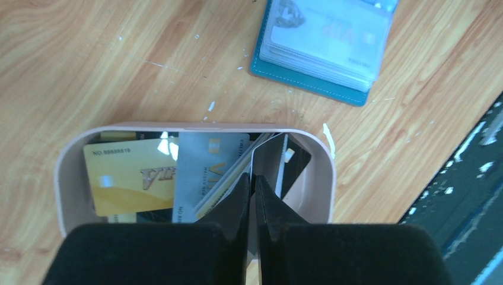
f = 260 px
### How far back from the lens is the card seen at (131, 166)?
Maybe 184mm.

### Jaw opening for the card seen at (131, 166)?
About 60mm.

